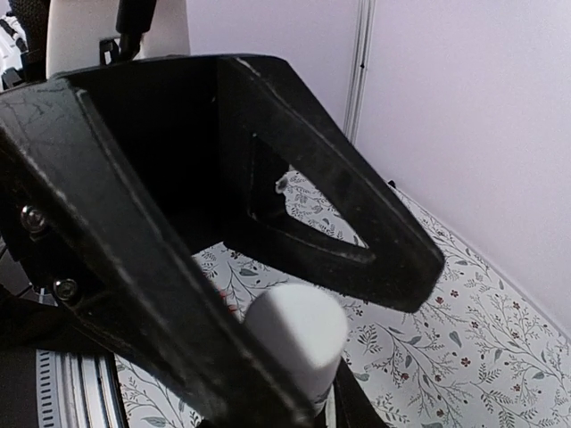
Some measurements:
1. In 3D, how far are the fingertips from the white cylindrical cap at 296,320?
2.6 inches
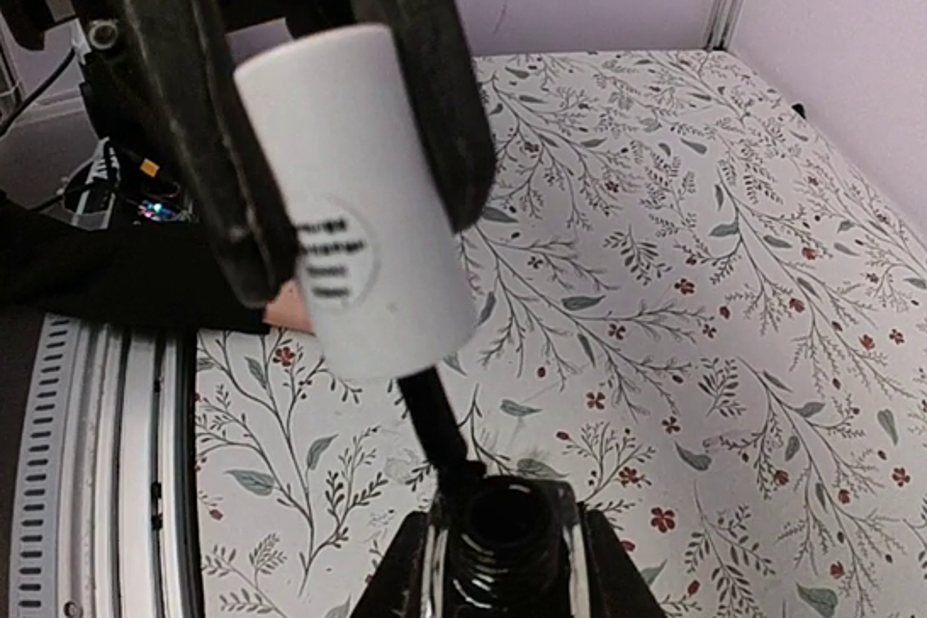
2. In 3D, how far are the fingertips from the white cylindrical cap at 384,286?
2.6 inches
